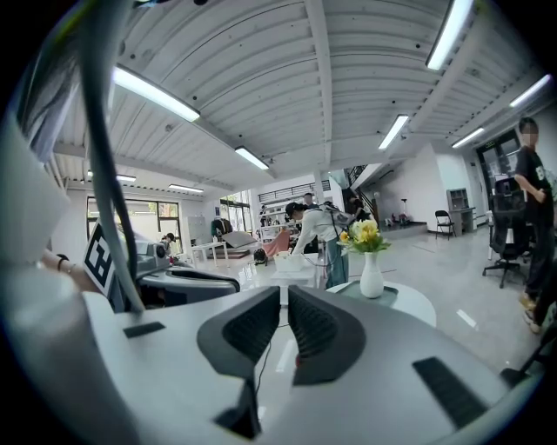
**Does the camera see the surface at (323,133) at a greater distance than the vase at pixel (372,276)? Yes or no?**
yes

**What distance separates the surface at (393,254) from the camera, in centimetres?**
The camera is 242 cm from the surface at (393,254).

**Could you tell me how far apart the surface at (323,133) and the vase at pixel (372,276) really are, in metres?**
approx 3.06 m

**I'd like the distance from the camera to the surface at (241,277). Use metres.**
I'd say 2.75 m.

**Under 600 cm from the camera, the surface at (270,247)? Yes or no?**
yes

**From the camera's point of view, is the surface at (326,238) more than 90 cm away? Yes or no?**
yes

